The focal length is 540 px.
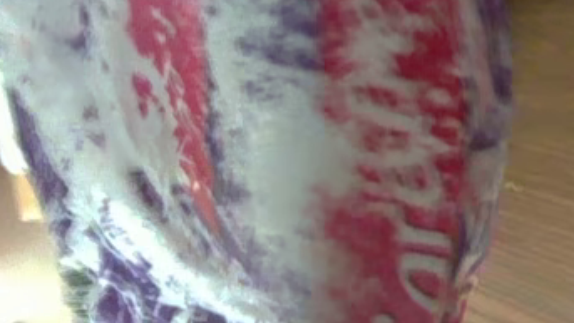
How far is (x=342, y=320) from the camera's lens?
0.236 feet

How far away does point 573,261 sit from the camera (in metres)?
0.14

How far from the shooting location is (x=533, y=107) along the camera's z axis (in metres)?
0.13

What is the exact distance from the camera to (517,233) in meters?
0.15

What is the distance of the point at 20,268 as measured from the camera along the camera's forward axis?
0.61 meters

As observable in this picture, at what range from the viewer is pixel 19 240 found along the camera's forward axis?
581 mm

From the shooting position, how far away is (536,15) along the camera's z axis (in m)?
0.13

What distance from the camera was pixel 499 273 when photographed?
157 mm
